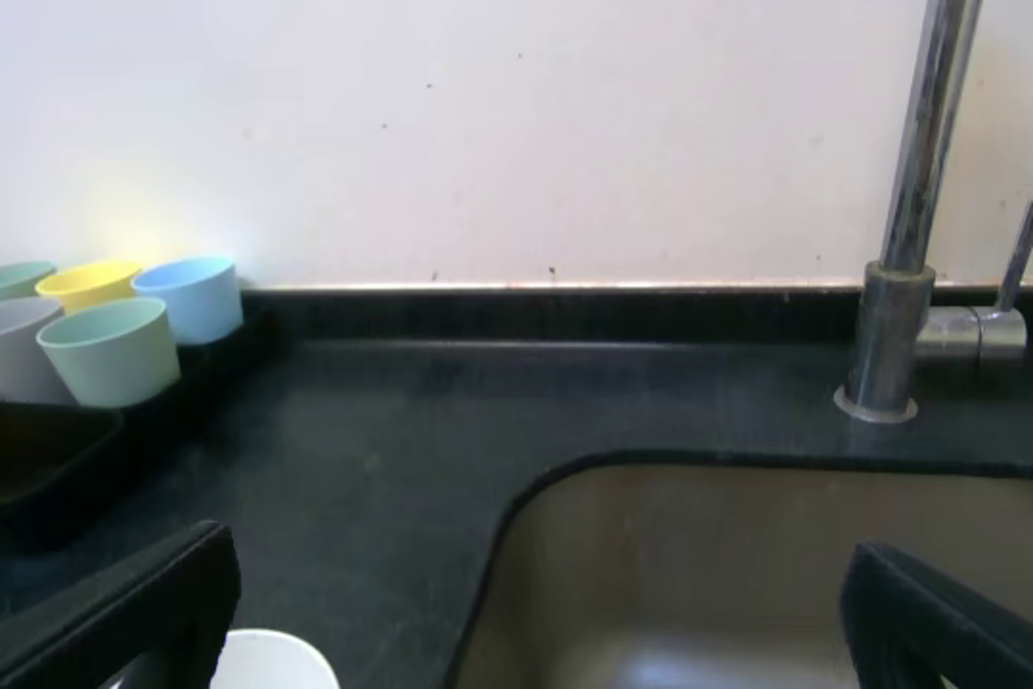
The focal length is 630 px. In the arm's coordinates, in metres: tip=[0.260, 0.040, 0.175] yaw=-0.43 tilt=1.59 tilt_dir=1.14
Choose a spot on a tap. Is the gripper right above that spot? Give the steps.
Tap: pixel (903, 249)
Spot straight below the gripper: below the image
Offset right in the image ≈ 0.189 m
Offset up in the image ≈ 0.264 m
Image right, in the arm's axes = (cos(yaw), sin(yaw)) = (cos(-0.43), sin(-0.43)) = (0.909, -0.417)
Image up, in the arm's axes = (-sin(yaw), cos(yaw)) = (0.417, 0.909)
Move = offset right * image right + offset up * image up = 0.189 * (0.909, -0.417) + 0.264 * (0.417, 0.909) = (0.282, 0.161) m
Goal = tip + move = (0.260, 0.040) + (0.282, 0.161) = (0.542, 0.201) m
Length of the move = sqrt(0.282^2 + 0.161^2) = 0.325 m
Lined up (within 0.02 m)? 0.325 >= 0.02, so no
